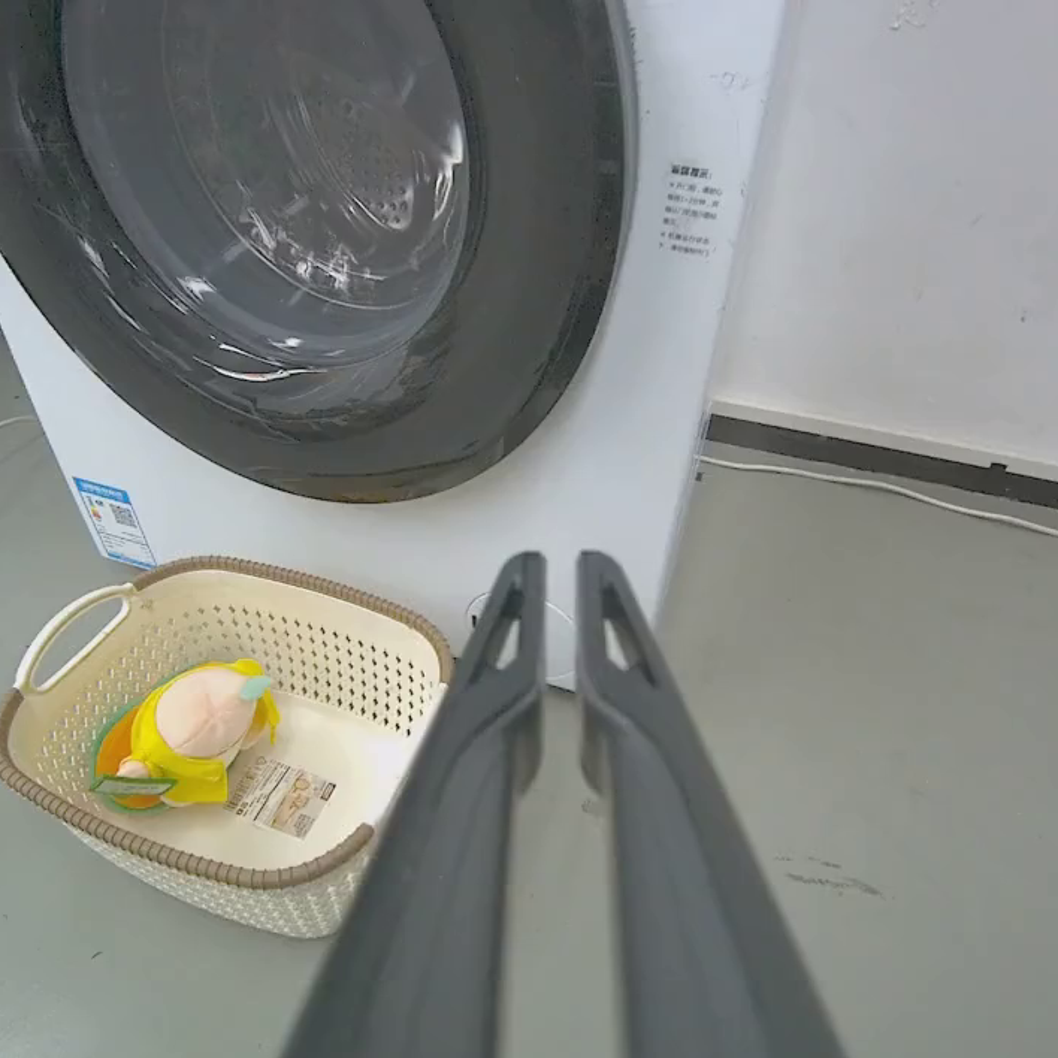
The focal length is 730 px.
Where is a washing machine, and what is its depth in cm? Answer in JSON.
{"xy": [348, 218], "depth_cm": 52.6}
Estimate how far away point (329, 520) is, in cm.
64.4
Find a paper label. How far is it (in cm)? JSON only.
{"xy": [103, 498], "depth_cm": 73.0}
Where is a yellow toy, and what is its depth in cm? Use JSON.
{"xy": [177, 737], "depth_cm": 52.2}
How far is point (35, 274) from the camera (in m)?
0.536
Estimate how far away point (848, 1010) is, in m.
0.513
